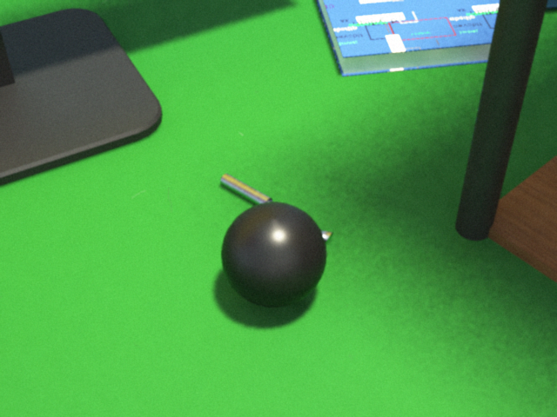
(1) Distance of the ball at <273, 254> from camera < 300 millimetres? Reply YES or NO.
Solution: NO
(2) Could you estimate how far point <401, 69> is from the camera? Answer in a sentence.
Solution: The range from the camera to point <401, 69> is 617 millimetres.
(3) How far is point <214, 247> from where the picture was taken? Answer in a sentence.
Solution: From the lens, point <214, 247> is about 496 millimetres away.
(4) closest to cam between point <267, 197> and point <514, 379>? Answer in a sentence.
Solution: Of point <267, 197> and point <514, 379>, the camera is closer to point <514, 379>.
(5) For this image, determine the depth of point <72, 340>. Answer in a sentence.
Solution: From where the picture was taken, point <72, 340> is about 450 millimetres away.
